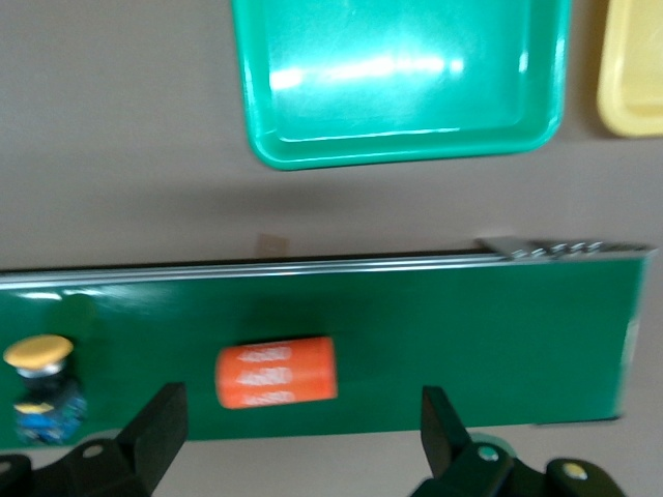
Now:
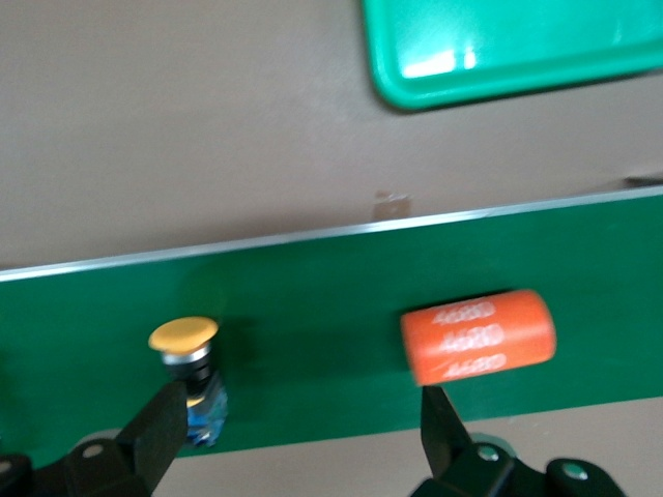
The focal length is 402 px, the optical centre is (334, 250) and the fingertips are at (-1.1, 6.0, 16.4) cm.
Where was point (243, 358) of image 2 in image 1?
[100, 371]
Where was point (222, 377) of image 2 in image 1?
[79, 386]
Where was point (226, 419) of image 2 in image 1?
[83, 420]
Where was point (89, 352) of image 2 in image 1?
out of view
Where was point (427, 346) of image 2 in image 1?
[229, 378]
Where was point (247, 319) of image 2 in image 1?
[103, 340]
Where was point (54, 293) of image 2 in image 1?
out of view
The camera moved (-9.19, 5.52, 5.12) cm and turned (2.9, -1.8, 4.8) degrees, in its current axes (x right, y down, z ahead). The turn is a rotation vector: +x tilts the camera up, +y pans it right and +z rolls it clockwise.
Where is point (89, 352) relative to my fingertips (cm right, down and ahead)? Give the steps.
Match in image 1: out of view, so can't triangulate
Depth by eye ~ 26.6 cm
Right of the camera ~ -16.4 cm
Down from the camera ~ 6.9 cm
Offset = (right, down, depth) - fingertips = (-16.4, 6.9, 26.6) - (-1.1, 6.0, 16.4) = (-15.3, 0.9, 10.2) cm
Would closing now pinch that exact spot? no
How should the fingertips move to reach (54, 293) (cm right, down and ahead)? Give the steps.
Match in image 1: out of view, so can't triangulate
Depth by eye ~ 25.7 cm
Right of the camera ~ -18.1 cm
Down from the camera ~ 2.8 cm
Offset = (right, down, depth) - fingertips = (-18.1, 2.8, 25.7) - (-1.1, 6.0, 16.4) = (-17.0, -3.2, 9.3) cm
Would closing now pinch that exact spot? no
